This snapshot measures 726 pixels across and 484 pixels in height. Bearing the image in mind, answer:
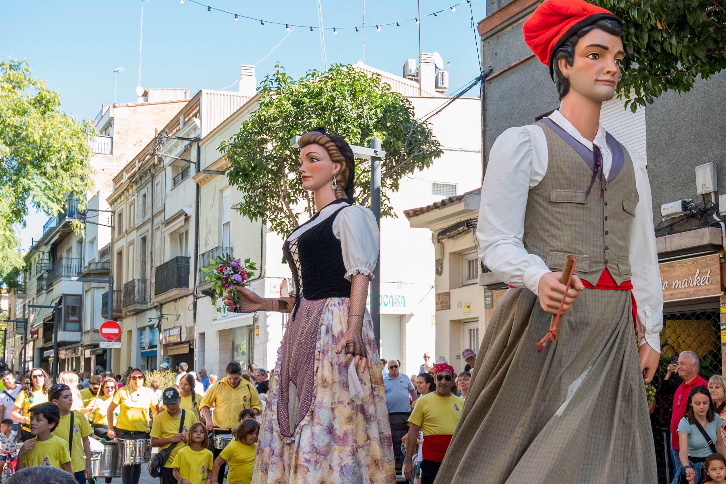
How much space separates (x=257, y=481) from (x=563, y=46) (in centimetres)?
287

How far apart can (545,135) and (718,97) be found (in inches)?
283

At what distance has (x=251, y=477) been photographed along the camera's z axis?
6619mm

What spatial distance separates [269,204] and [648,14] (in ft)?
37.6

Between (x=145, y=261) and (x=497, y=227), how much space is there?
111 feet

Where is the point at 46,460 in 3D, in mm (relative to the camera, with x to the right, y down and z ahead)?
(-2495, 1748, 7384)

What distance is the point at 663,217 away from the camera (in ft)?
34.2

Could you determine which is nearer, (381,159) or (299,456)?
(299,456)

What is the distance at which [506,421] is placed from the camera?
342 cm

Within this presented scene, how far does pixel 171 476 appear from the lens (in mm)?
8027

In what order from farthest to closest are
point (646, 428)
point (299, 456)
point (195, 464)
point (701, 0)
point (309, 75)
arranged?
point (309, 75)
point (195, 464)
point (701, 0)
point (299, 456)
point (646, 428)

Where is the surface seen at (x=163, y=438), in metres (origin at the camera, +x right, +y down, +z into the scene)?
(-1.88, 1.88, 8.70)

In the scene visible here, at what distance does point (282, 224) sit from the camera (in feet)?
56.3

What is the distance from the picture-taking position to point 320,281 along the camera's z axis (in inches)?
199

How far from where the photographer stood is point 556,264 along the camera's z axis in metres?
3.49

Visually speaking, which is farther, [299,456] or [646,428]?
[299,456]

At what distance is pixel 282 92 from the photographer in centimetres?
1633

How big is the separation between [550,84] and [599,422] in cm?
1105

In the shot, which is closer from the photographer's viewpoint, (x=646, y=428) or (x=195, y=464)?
(x=646, y=428)

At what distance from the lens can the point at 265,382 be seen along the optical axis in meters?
16.0

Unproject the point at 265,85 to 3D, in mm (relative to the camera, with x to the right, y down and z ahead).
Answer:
(-1711, -2793, 16856)

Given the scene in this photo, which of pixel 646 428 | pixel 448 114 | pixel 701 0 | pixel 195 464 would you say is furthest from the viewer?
pixel 448 114

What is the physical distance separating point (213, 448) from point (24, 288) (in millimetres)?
50523
